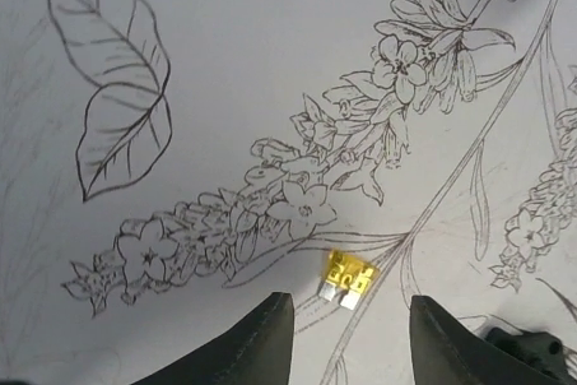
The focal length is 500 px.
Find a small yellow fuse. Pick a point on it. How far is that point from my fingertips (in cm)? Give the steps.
Where the fingertips would meet: at (335, 304), depth ≈ 15.0 cm
Small yellow fuse: at (350, 274), depth ≈ 18.4 cm
Ahead = object depth - fingertip depth = 18.4 - 15.0 = 3.4 cm
Right of the fingertips ≈ 0.4 cm
Down from the fingertips ≈ -0.7 cm
Straight-line distance = sqrt(ahead^2 + right^2 + down^2) = sqrt(3.4^2 + 0.4^2 + (-0.7)^2) = 3.5 cm
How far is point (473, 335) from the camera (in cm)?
10.6
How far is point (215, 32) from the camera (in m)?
0.16
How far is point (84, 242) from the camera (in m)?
0.16
